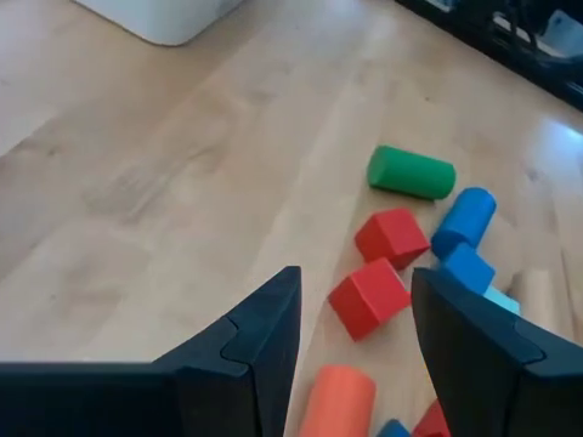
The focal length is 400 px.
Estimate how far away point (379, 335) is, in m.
0.23
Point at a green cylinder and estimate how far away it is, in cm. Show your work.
Pixel: (411, 170)
Endpoints: (370, 164), (455, 183)
Span in the image = sqrt((455 - 370)^2 + (183 - 164)^2) = 87 px
Actual span ≈ 6.6 cm
Depth = focal length * actual span / span in the image = 400 * 6.6 / 87 = 30.3 cm
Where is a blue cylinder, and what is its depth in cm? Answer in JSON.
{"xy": [467, 219], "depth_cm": 27.4}
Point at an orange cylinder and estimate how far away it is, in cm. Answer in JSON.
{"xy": [339, 395], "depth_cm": 17.3}
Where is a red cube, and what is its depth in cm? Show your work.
Pixel: (368, 298)
Endpoints: (339, 318), (399, 278)
Span in the image = sqrt((399 - 339)^2 + (318 - 278)^2) = 72 px
Actual span ≈ 4.0 cm
Depth = focal length * actual span / span in the image = 400 * 4.0 / 72 = 22.2 cm
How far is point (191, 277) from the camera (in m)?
0.20
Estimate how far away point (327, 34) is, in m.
0.40
